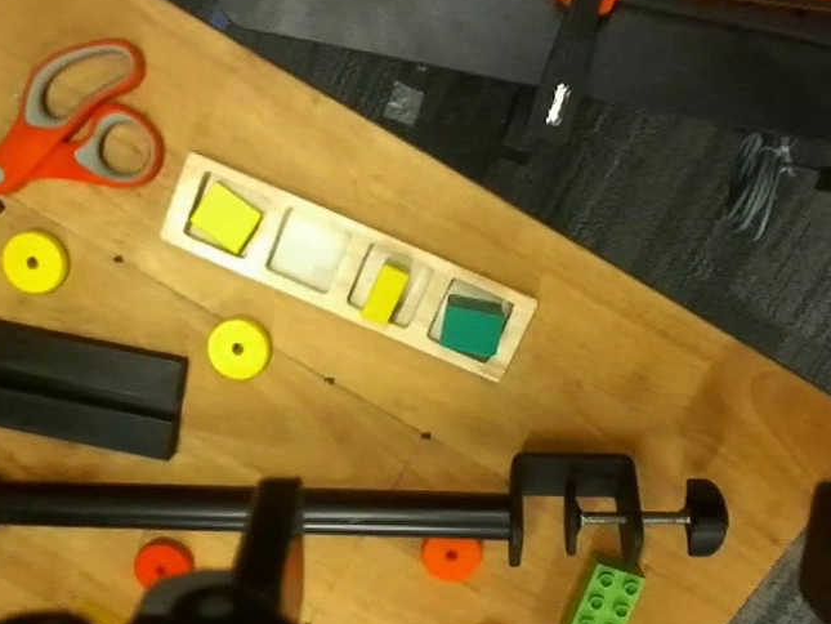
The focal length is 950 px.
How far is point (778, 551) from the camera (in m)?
0.583
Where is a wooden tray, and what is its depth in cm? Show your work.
Pixel: (348, 267)
Edges: (173, 194), (520, 343)
Apparent size = √((520 − 173)² + (343 − 194)²) = 378 px
Physical size ≈ 21.5 cm
Distance from the camera = focal length × physical size ÷ apparent size = 950 × 21.5 ÷ 378 = 54.0 cm
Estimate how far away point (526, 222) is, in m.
0.538
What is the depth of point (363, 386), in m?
0.570
